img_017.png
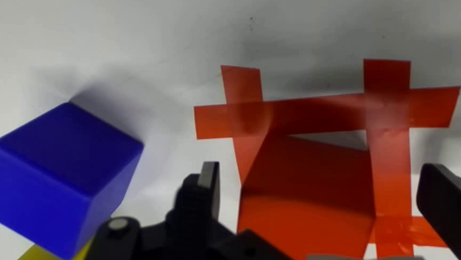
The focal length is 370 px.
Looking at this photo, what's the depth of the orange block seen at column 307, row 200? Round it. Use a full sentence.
The depth at the orange block seen at column 307, row 200 is 5 inches.
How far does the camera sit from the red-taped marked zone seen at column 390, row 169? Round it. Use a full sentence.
The red-taped marked zone seen at column 390, row 169 lies at roughly 7 inches from the camera.
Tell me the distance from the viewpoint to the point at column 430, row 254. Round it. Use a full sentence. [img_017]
The estimated depth of the point at column 430, row 254 from the camera is 7 inches.
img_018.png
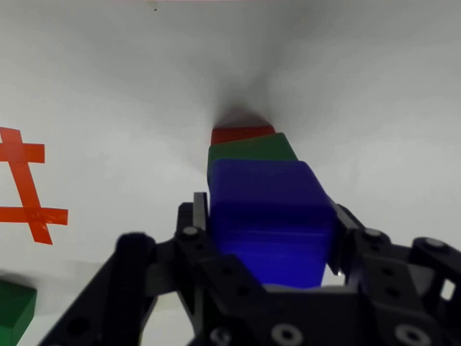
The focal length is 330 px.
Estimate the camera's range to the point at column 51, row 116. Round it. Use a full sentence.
The depth at the point at column 51, row 116 is 10 inches.
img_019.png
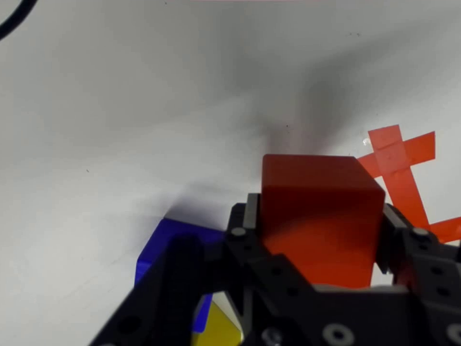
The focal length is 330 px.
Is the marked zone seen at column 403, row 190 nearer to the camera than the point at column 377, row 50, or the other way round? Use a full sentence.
In the depth comparison of the point at column 377, row 50 and the marked zone seen at column 403, row 190, the closer one is the point at column 377, row 50.
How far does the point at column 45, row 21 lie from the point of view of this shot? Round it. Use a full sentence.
The range from the camera to the point at column 45, row 21 is 8 inches.
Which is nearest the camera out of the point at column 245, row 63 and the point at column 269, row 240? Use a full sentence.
Between the point at column 269, row 240 and the point at column 245, row 63, the nearer to the camera turns out to be the point at column 269, row 240.
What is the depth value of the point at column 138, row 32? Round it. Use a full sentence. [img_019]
In camera coordinates, the point at column 138, row 32 has a depth of 8 inches.
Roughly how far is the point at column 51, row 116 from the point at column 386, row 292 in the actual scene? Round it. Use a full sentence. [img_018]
The point at column 51, row 116 and the point at column 386, row 292 are 10 inches apart.
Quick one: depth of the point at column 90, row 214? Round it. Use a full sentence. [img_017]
Looking through the camera, the point at column 90, row 214 is about 7 inches away.
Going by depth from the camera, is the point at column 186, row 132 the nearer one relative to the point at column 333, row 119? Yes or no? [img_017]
no
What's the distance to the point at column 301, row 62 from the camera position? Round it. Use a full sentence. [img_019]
The point at column 301, row 62 sits 8 inches from the camera.
